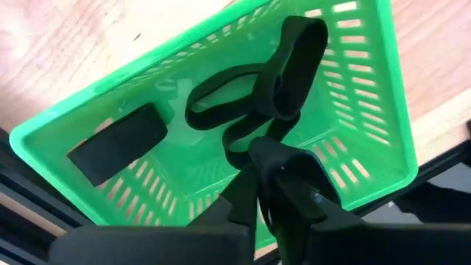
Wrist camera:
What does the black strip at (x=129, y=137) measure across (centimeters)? Just about 2.1 centimeters.
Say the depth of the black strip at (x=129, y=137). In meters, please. Close to 0.125 meters.
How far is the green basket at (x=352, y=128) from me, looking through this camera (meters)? Looks like 0.145 meters.
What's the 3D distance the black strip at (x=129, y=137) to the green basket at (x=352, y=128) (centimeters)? About 12.9 centimeters apart.
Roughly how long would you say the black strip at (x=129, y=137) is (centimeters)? Approximately 4.9 centimeters.
